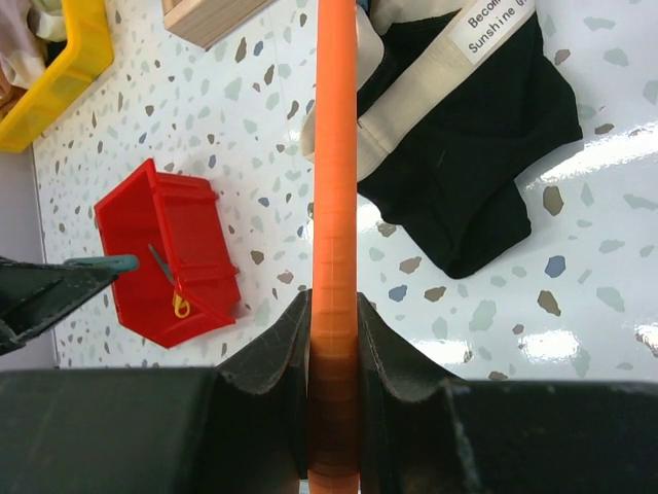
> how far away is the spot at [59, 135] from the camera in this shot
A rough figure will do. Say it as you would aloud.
Twenty-six inches.
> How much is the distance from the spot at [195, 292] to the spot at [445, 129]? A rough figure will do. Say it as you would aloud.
Eleven inches.
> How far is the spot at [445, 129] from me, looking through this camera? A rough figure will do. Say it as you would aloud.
Twelve inches.
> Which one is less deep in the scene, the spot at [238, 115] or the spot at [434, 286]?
The spot at [434, 286].
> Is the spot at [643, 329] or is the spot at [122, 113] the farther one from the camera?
The spot at [122, 113].
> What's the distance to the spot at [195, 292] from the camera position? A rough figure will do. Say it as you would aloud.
Fifteen inches.
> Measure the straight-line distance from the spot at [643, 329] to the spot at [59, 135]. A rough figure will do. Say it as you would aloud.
Thirty-two inches.
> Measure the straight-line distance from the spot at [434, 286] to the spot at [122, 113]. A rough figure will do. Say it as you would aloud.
Twenty inches.
